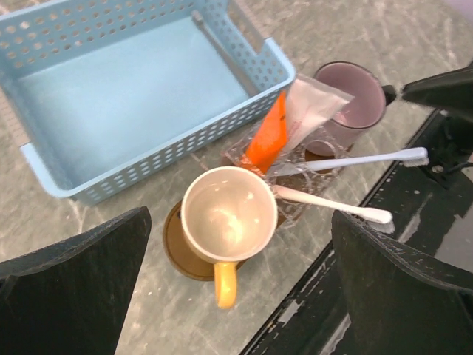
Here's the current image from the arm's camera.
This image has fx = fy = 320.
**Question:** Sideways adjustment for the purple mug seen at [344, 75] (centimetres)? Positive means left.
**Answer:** -11.2

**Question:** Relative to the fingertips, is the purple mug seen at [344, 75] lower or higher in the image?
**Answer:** Higher.

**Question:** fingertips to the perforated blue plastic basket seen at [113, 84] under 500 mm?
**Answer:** Yes.

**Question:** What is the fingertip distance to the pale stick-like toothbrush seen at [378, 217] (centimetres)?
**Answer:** 12.5

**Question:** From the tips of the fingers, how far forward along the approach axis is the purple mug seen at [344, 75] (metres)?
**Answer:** 0.255

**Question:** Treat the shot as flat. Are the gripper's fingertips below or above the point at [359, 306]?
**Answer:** Above.

